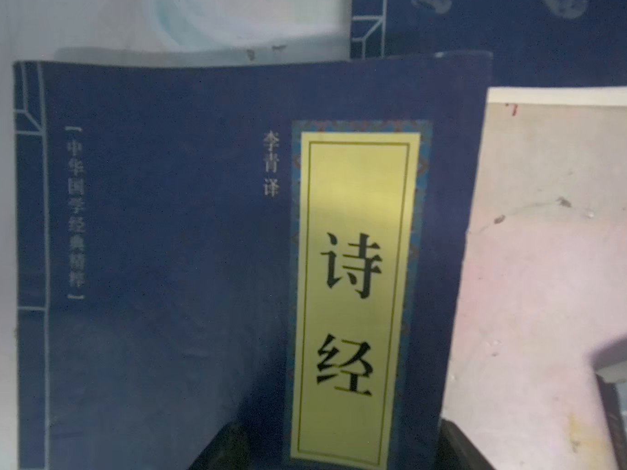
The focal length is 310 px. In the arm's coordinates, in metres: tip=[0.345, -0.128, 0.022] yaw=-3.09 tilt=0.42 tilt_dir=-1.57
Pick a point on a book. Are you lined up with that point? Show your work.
Book: pixel (244, 208)
Spot straight below the gripper: (337, 425)
Error right in the image ≈ -0.025 m
Error up in the image ≈ 0.061 m
Image right, in the arm's axes = (cos(yaw), sin(yaw)) = (cos(-3.09), sin(-3.09)) = (-0.999, -0.052)
Image up, in the arm's axes = (-sin(yaw), cos(yaw)) = (0.052, -0.999)
Move = error right × image right + error up × image up = -0.025 × (-0.999, -0.052) + 0.061 × (0.052, -0.999) = (0.028, -0.060) m
Goal = tip + move = (0.345, -0.128) + (0.028, -0.060) = (0.373, -0.188) m
Distance to move = √(0.028² + (-0.060)²) = 0.066 m
Lined up (within 0.02 m)? 0.066 ≥ 0.02, so no
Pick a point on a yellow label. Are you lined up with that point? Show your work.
Yellow label: pixel (357, 168)
Spot straight below the gripper: (337, 425)
Error right in the image ≈ 0.006 m
Error up in the image ≈ 0.071 m
Image right, in the arm's axes = (cos(yaw), sin(yaw)) = (cos(-3.09), sin(-3.09)) = (-0.999, -0.052)
Image up, in the arm's axes = (-sin(yaw), cos(yaw)) = (0.052, -0.999)
Move = error right × image right + error up × image up = 0.006 × (-0.999, -0.052) + 0.071 × (0.052, -0.999) = (-0.002, -0.071) m
Goal = tip + move = (0.345, -0.128) + (-0.002, -0.071) = (0.343, -0.199) m
Distance to move = √((-0.002)² + (-0.071)²) = 0.071 m
Lined up (within 0.02 m)? 0.071 ≥ 0.02, so no
